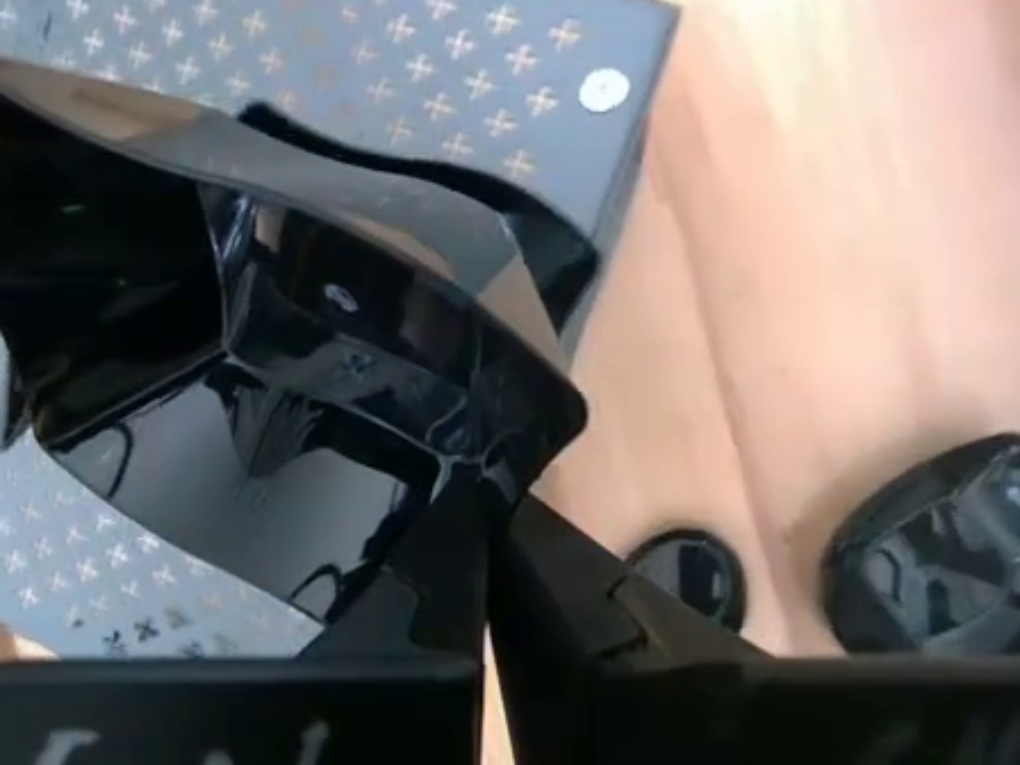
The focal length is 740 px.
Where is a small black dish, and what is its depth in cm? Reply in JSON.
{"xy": [684, 561], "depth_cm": 29.3}
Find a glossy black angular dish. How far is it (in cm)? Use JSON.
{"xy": [968, 561], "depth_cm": 25.5}
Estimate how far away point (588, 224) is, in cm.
17.4
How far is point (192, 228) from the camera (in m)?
0.12
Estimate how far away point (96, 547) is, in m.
0.21
